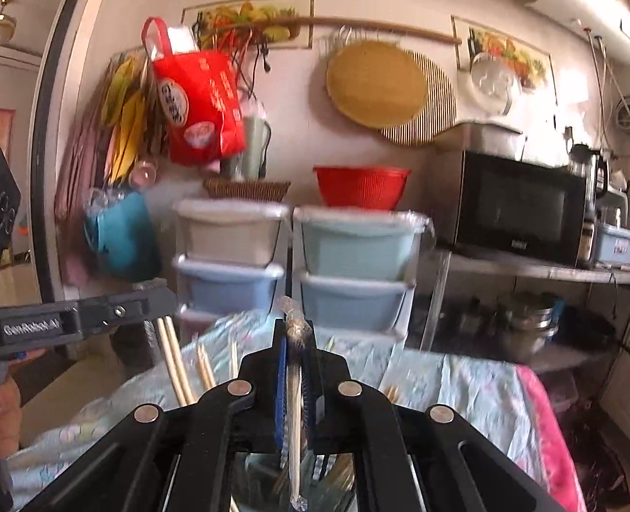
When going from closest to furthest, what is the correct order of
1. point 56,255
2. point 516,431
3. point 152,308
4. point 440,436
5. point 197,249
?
point 440,436 < point 152,308 < point 516,431 < point 197,249 < point 56,255

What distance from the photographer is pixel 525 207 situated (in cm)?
63.5

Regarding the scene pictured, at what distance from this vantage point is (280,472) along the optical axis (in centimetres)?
24.2

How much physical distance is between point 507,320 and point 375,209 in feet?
1.942

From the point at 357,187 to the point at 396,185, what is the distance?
11.2 cm

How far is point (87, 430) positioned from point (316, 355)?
1.529 ft

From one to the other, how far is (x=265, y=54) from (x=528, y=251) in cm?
111.4

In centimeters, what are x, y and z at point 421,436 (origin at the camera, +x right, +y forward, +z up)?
(2.9, 6.5, -4.7)

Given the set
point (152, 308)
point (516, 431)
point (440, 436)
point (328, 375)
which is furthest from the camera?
point (516, 431)

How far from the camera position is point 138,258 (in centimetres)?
101.0

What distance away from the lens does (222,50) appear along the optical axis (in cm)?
92.8

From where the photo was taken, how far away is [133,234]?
967mm

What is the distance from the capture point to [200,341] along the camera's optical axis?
62.5cm

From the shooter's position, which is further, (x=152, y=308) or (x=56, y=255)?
(x=56, y=255)

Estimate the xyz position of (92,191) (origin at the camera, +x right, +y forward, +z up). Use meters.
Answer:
(-0.754, 0.795, 0.224)

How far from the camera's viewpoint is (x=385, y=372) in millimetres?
567

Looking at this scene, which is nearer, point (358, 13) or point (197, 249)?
point (197, 249)

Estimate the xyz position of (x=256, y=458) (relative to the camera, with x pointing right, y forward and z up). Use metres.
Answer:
(-0.056, 0.251, -0.209)

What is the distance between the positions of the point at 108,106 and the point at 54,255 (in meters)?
0.773

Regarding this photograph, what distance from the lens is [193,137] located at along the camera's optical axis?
0.848 meters

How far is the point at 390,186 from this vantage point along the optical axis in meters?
0.762

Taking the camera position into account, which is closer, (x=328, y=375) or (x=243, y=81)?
(x=328, y=375)

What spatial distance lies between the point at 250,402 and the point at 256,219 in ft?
2.351
